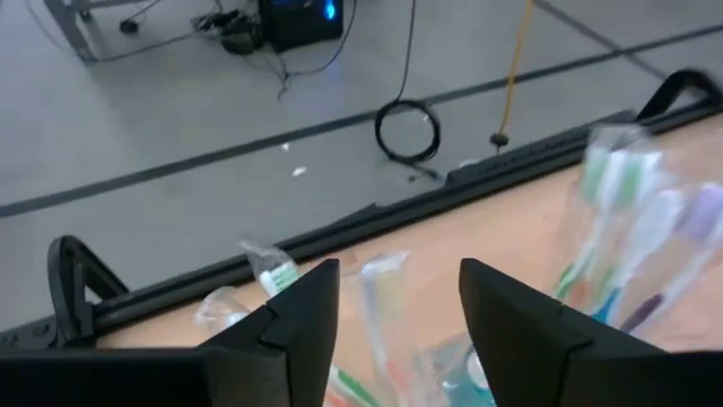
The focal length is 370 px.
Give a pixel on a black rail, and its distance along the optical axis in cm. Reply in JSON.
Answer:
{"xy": [338, 226], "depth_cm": 34.4}

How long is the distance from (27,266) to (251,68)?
55.03 inches

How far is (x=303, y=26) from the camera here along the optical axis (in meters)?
2.177

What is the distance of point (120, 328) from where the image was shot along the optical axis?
292 millimetres

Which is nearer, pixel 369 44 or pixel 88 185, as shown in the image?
pixel 88 185

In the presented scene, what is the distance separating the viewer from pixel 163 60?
6.959 feet

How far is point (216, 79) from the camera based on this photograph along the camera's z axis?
2.012m

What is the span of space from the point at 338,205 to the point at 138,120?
112.7cm

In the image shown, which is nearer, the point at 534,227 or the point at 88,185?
the point at 534,227

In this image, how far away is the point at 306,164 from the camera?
5.296ft

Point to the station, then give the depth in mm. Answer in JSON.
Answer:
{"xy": [633, 226], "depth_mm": 177}

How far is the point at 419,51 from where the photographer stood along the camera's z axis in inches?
88.74

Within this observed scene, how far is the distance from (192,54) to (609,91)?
2.418m

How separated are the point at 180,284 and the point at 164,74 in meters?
2.147

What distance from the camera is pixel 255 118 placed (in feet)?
5.930

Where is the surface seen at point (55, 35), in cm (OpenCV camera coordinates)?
(-192.7, -107.0, 226.4)

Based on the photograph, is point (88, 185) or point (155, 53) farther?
point (155, 53)

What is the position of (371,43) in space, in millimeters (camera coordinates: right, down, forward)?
(42, -1030, 2300)

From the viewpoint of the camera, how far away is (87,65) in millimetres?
2069
